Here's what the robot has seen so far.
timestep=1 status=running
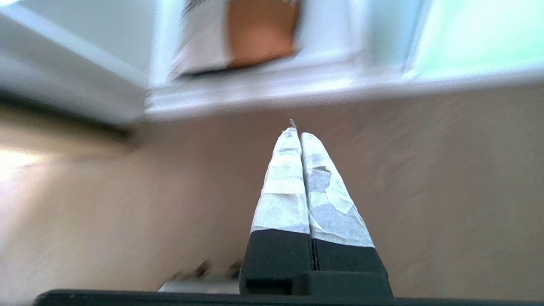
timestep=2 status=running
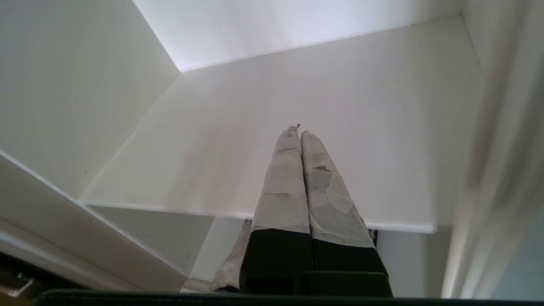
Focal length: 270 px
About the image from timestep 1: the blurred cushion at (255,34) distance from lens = 737 mm
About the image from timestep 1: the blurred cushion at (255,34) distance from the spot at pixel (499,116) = 694 mm
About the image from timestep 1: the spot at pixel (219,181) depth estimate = 970 mm
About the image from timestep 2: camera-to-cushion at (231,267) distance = 763 mm
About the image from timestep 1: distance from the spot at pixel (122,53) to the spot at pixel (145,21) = 185 mm
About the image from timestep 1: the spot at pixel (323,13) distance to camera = 830 mm
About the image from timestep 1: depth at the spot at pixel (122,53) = 906 mm
